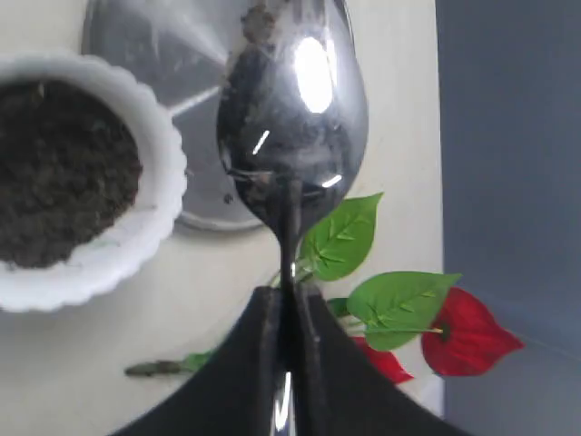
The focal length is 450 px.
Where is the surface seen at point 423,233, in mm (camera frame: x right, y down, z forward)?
(192, 47, 642)

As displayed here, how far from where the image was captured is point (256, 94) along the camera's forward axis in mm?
115

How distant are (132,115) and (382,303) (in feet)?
1.037

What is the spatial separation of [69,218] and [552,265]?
0.645m

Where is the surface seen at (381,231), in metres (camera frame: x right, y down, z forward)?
(0.116, 0.038, 0.563)

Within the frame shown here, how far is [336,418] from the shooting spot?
63 mm

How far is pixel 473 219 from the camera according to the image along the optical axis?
0.703 meters

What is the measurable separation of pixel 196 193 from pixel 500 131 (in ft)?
1.554

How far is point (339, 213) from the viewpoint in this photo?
1.384ft

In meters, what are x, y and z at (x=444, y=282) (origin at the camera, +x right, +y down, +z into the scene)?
(0.149, 0.079, 0.434)

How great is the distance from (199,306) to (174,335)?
0.030 m

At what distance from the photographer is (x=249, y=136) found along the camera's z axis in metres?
0.116

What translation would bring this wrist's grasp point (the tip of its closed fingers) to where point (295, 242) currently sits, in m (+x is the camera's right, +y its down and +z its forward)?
(0.002, -0.021, 0.000)

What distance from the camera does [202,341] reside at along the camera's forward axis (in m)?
0.398

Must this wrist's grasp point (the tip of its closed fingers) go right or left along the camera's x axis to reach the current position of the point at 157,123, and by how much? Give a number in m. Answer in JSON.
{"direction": "left", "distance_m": 0.068}

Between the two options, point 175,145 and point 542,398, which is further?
point 542,398

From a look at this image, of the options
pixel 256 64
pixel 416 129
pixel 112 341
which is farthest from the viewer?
pixel 416 129

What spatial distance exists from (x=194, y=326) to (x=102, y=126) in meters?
0.209

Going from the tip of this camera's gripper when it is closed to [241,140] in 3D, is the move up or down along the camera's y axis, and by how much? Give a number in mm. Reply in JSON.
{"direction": "up", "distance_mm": 48}

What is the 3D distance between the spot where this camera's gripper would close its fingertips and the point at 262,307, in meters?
0.021

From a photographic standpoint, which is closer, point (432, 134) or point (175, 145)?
point (175, 145)

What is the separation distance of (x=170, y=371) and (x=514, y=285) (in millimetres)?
551

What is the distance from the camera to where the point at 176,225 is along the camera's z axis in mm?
352

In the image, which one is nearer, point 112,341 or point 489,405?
point 112,341

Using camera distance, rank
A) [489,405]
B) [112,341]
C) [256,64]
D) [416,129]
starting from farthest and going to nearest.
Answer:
1. [489,405]
2. [416,129]
3. [112,341]
4. [256,64]

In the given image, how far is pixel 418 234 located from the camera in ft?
2.077

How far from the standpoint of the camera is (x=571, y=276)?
633 mm
